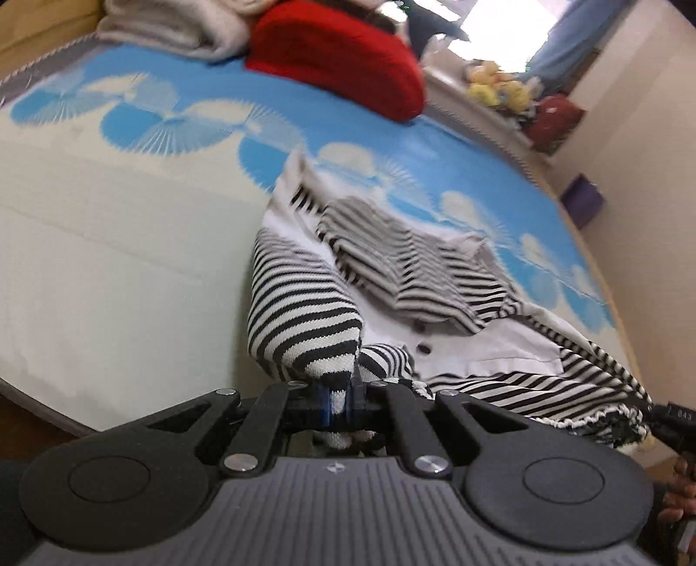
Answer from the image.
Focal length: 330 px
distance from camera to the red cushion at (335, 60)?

It's 747 millimetres away.

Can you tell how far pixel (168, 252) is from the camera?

Somewhere near 353 millimetres.

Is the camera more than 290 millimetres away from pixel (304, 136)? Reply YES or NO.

YES.

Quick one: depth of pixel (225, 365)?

It's 305 millimetres away.

